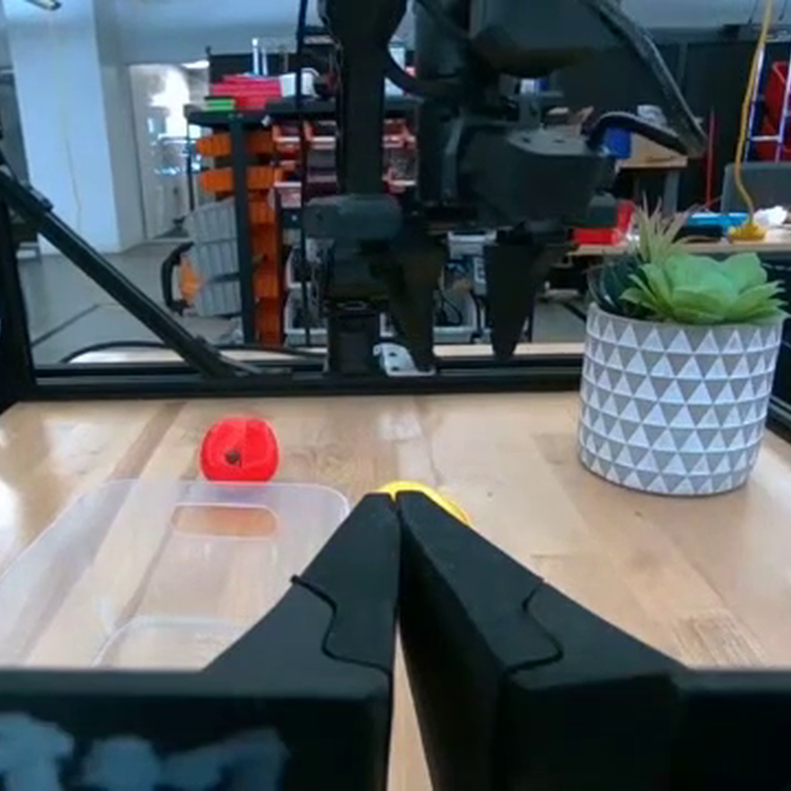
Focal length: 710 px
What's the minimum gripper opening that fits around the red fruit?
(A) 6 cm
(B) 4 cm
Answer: A
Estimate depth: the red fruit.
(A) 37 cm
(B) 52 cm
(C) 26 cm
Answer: B
